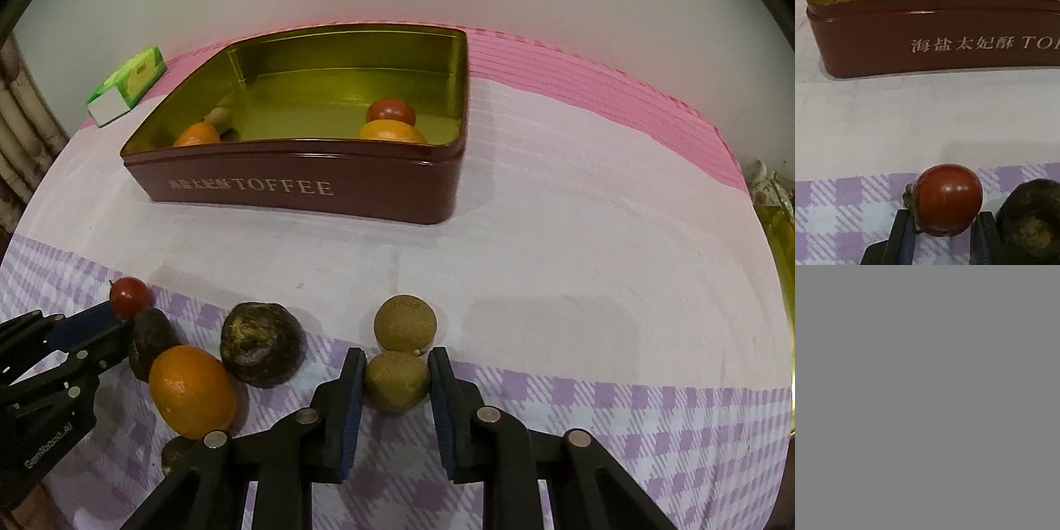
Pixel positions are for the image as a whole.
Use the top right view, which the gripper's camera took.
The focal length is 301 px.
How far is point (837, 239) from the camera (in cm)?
12.2
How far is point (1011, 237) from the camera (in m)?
0.111
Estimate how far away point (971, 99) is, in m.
0.163
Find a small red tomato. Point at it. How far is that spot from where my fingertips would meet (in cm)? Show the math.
Where the fingertips would meet: at (941, 219), depth ≈ 13.1 cm
Small red tomato: at (948, 198), depth ≈ 11.1 cm
Ahead = object depth − fingertip depth = 11.1 − 13.1 = -2.0 cm
Right of the fingertips ≈ 0.3 cm
Down from the fingertips ≈ -1.3 cm
Total distance = √(ahead² + right² + down²) = √((-2.0)² + 0.3² + (-1.3)²) = 2.4 cm
